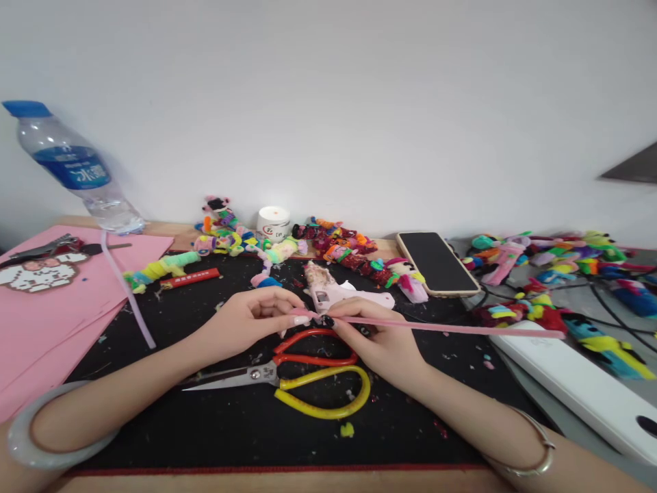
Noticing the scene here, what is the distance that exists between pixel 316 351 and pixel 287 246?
0.192 meters

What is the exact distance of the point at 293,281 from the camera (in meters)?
0.326

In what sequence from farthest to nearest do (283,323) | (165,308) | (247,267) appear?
(247,267)
(165,308)
(283,323)

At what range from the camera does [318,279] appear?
12.13 inches

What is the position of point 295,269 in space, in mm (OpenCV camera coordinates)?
(-55, 49, 346)

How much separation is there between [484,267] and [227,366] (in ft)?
1.495

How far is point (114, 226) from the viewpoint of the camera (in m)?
0.299

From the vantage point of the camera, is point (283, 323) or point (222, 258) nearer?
point (283, 323)

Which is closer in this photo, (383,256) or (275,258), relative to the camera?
(275,258)

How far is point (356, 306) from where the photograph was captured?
0.726 feet

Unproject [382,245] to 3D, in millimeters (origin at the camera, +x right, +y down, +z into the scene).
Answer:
(104, -2, 457)

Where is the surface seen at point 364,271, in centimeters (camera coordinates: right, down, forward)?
(5.3, 5.3, 35.2)

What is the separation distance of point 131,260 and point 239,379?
0.897 feet

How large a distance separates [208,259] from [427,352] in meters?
0.349

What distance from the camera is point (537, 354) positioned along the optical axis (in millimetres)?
294

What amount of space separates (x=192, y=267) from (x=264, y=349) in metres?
0.189

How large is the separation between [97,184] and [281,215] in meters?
0.250

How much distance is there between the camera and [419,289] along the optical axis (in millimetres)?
339

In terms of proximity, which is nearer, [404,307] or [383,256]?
[404,307]

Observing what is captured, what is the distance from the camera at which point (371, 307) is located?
0.219 meters

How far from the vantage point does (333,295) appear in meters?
0.293

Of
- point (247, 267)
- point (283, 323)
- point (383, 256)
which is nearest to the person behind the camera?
point (283, 323)

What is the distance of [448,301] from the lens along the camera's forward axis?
369 millimetres
